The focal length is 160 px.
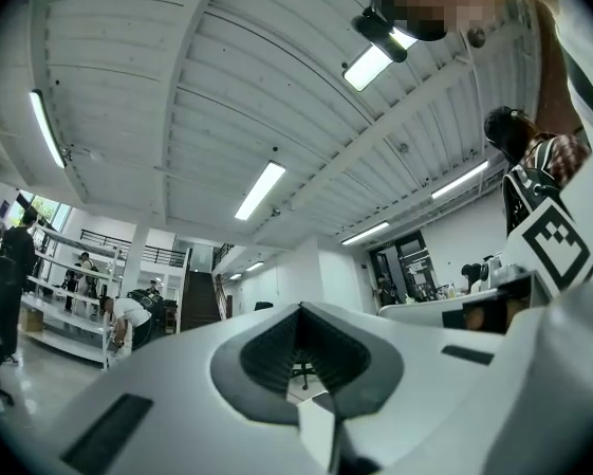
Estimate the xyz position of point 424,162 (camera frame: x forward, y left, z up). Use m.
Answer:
(2.093, -2.177, 1.243)

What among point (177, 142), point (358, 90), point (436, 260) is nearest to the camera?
point (358, 90)

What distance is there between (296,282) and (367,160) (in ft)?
11.03

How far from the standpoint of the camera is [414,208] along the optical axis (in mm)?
3470

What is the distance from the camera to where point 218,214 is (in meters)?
2.95

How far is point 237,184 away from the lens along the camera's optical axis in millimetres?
2290

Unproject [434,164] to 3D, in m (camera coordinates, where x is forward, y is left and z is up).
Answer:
(2.121, -2.469, 1.258)

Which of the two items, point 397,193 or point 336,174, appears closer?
point 336,174

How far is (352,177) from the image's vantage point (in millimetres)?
2376

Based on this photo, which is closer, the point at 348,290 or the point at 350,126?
the point at 350,126

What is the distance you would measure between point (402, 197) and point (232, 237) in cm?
391.7

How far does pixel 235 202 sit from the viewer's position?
2.68 meters

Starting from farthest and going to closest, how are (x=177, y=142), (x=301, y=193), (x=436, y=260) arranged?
(x=436, y=260)
(x=301, y=193)
(x=177, y=142)

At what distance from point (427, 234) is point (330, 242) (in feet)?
9.86

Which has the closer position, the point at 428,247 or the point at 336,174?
the point at 336,174

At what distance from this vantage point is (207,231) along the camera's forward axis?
3.24 meters

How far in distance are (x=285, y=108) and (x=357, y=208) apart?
253.2 centimetres

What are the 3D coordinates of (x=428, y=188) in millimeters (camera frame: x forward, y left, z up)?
(2622, -2720, 959)

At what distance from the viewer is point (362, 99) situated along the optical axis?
4.166ft

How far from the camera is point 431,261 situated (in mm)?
3805

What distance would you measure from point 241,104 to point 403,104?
1.73 m

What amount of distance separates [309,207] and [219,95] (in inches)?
92.36

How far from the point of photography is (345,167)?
75.15 inches
